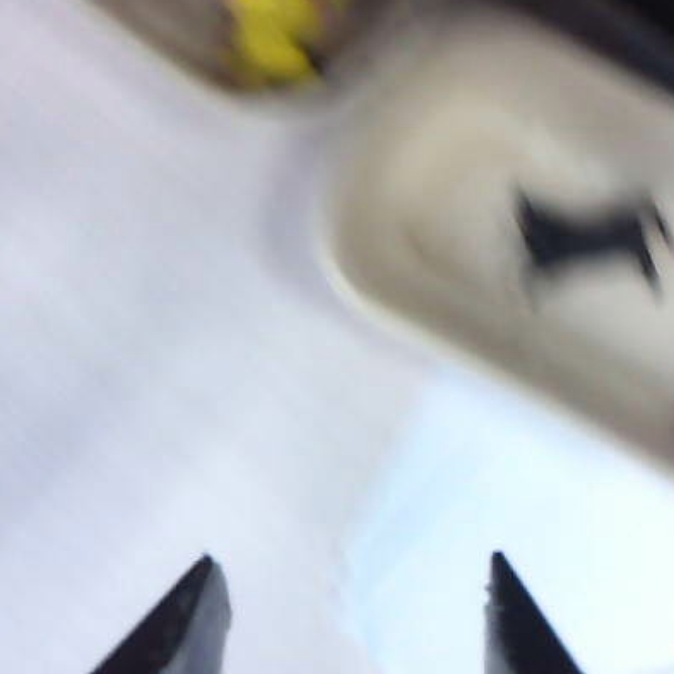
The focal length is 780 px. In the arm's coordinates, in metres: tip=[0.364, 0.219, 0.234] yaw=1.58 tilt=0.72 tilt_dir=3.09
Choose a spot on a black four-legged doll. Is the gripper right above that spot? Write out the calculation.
Black four-legged doll: at (585, 238)
Spot straight below the gripper: (388, 450)
Offset right in the picture: about 0.072 m
Offset up in the picture: about 0.078 m
Picture right, in the arm's axes = (cos(yaw), sin(yaw)) = (cos(1.58), sin(1.58)) = (-0.009, 1.000)
Picture up, in the arm's axes = (-sin(yaw), cos(yaw)) = (-1.000, -0.009)
Move = offset right * picture right + offset up * picture up = 0.072 * (-0.009, 1.000) + 0.078 * (-1.000, -0.009) = (-0.079, 0.071) m
Goal = tip + move = (0.364, 0.219) + (-0.079, 0.071) = (0.285, 0.290) m
Length of the move = sqrt((-0.079)^2 + 0.071^2) = 0.106 m
Lined up (within 0.02 m)? 0.106 >= 0.02, so no
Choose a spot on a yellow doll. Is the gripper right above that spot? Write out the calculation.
Yellow doll: at (272, 16)
Spot straight below the gripper: (388, 450)
Offset right in the picture: about -0.046 m
Offset up in the picture: about 0.154 m
Picture right, in the arm's axes = (cos(yaw), sin(yaw)) = (cos(1.58), sin(1.58)) = (-0.009, 1.000)
Picture up, in the arm's axes = (-sin(yaw), cos(yaw)) = (-1.000, -0.009)
Move = offset right * picture right + offset up * picture up = -0.046 * (-0.009, 1.000) + 0.154 * (-1.000, -0.009) = (-0.154, -0.047) m
Goal = tip + move = (0.364, 0.219) + (-0.154, -0.047) = (0.210, 0.172) m
Length of the move = sqrt((-0.154)^2 + (-0.047)^2) = 0.161 m
Lined up (within 0.02 m)? 0.161 >= 0.02, so no
